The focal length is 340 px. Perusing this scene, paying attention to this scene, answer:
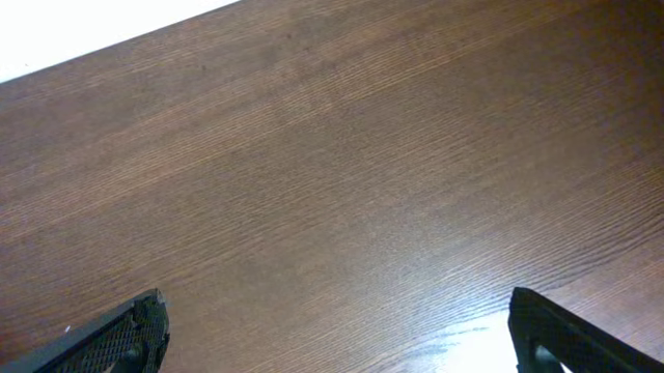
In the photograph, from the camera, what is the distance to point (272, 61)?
35.7cm

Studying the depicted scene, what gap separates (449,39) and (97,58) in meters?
0.38

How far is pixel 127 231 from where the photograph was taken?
323 millimetres

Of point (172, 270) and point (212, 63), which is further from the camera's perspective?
point (212, 63)

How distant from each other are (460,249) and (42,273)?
1.340ft

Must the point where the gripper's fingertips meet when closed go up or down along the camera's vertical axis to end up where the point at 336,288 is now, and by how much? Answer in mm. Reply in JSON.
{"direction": "down", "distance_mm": 68}

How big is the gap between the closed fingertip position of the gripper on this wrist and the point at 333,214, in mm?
249

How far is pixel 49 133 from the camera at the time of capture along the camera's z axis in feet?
1.07

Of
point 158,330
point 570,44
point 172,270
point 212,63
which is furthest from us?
point 570,44

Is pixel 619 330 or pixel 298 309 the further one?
pixel 619 330

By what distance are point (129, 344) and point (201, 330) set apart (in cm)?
27.2

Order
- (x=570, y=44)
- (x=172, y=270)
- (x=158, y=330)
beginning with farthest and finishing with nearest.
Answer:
(x=570, y=44), (x=172, y=270), (x=158, y=330)

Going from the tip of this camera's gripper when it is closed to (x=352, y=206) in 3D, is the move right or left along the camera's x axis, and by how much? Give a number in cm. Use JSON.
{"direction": "right", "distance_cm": 2.4}

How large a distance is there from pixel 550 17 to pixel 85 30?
0.51 metres

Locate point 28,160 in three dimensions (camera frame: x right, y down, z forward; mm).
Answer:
(-291, -24, 323)

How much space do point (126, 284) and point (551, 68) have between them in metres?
0.51

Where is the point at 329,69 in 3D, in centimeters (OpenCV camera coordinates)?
(0.0, -12.4, 36.2)

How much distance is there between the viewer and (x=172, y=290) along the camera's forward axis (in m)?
0.32

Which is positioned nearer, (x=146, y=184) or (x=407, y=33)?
(x=146, y=184)

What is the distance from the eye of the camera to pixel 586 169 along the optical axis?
0.38 m

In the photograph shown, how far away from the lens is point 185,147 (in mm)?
338

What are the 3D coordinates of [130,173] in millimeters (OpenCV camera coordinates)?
(-196, -12, 330)

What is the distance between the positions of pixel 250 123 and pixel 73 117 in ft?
0.57

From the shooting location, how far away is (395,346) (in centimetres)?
33.5

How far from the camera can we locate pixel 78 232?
0.32 m

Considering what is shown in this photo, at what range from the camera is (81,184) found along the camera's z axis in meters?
0.33

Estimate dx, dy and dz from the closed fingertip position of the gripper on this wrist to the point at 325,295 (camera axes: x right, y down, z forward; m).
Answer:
(-0.003, 0.075, 0.239)
